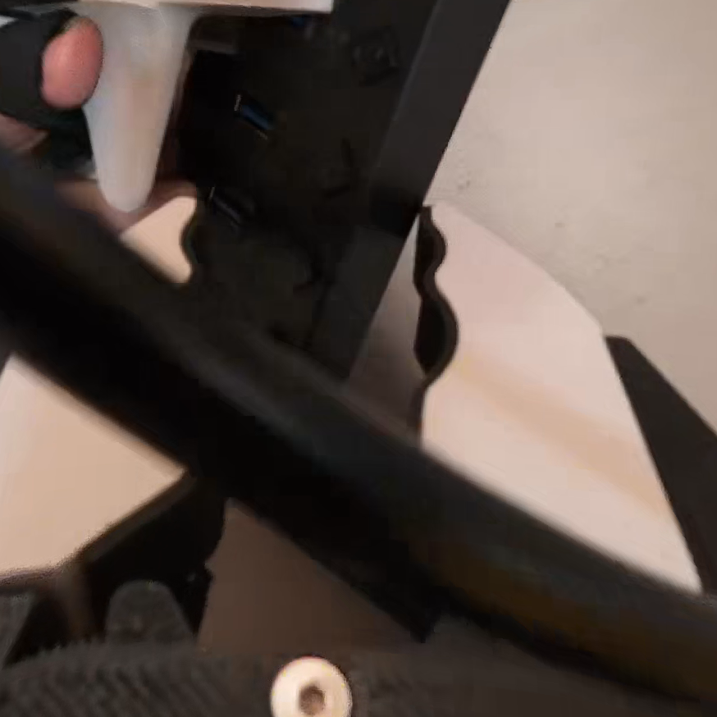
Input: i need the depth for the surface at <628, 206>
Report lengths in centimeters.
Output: roughly 20.5 cm
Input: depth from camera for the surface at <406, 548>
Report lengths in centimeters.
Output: roughly 6.3 cm
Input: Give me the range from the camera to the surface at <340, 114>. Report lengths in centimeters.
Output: roughly 11.7 cm
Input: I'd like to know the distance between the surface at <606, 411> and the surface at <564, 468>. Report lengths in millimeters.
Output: roughly 12 mm
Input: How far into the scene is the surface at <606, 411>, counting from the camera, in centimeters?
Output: roughly 8.6 cm
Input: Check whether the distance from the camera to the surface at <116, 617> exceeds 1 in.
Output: yes
